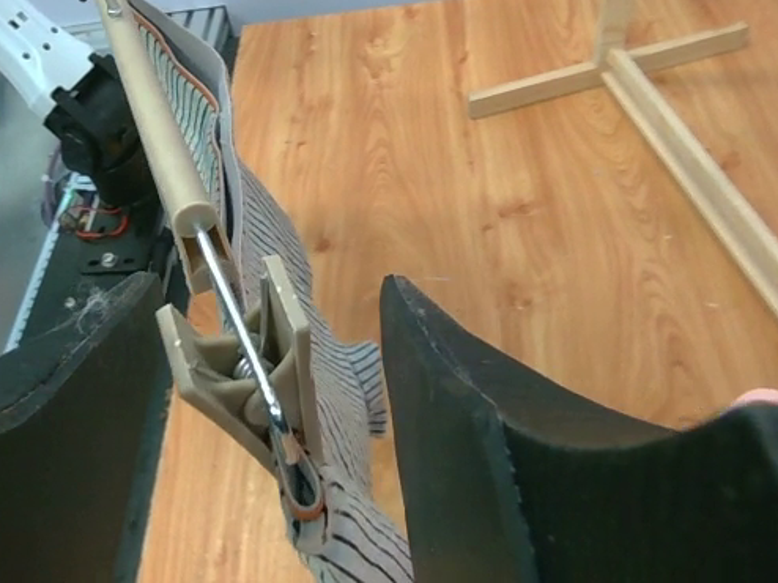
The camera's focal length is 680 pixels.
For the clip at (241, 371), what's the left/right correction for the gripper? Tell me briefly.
Probably 5 mm left.
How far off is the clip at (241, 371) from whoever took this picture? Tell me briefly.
That's 131 mm.
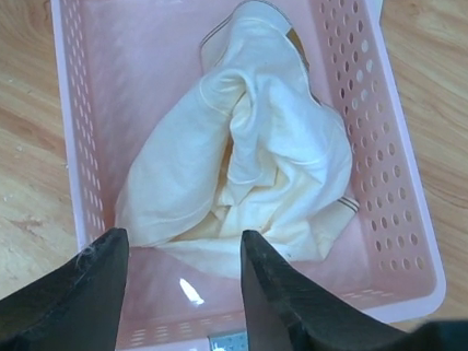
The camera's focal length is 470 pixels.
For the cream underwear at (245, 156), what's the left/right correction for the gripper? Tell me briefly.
Probably 29 mm right.
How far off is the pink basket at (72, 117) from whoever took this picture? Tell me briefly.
That's 286 mm.
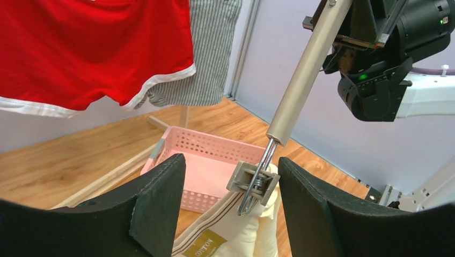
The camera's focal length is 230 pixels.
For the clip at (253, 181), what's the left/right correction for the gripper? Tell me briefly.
Probably 15 mm right.
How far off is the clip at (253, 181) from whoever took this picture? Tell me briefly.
That's 145 mm.
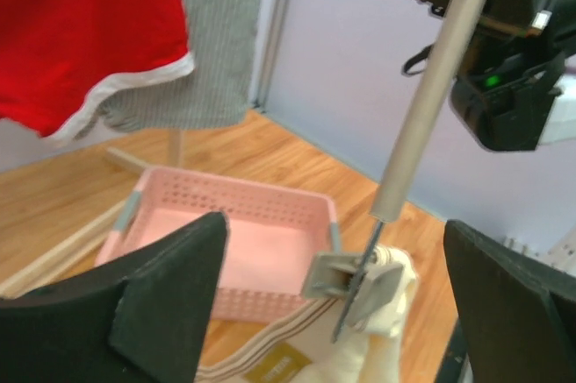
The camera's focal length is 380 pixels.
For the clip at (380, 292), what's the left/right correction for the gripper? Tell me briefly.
Probably 18 mm right.
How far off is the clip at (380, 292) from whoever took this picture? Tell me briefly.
That's 150 mm.
